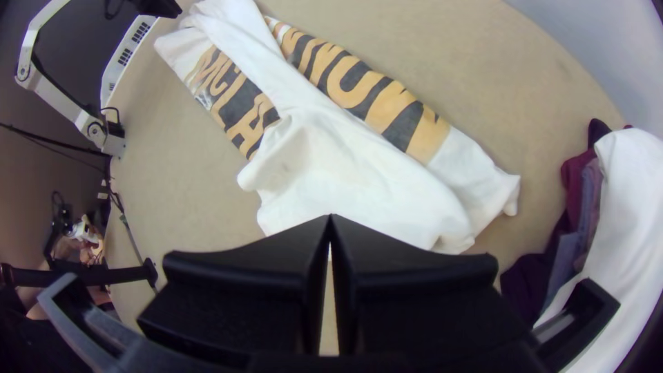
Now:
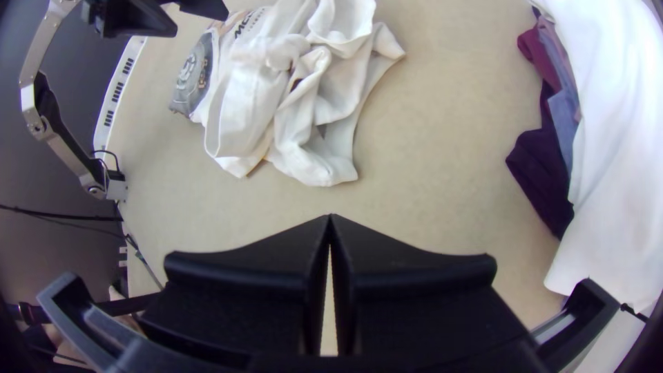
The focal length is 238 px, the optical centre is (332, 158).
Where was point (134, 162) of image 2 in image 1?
[137, 123]
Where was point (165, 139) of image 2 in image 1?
[174, 117]
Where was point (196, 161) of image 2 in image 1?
[203, 159]
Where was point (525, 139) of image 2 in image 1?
[525, 262]
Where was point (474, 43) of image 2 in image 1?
[523, 150]
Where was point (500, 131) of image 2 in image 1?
[508, 247]
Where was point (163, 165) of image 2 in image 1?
[166, 144]
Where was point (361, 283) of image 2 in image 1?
on the gripper
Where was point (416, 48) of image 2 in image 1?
[469, 134]
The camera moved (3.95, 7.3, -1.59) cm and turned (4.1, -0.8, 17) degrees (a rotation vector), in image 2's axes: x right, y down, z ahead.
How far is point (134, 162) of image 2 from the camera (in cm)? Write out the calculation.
Match in image 1: (137, 123)
Lens distortion: too large to triangulate
Estimated depth ≈ 43.4 cm
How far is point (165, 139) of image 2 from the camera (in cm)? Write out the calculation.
Match in image 1: (174, 117)
Lens distortion: too large to triangulate
Estimated depth ≈ 38.0 cm
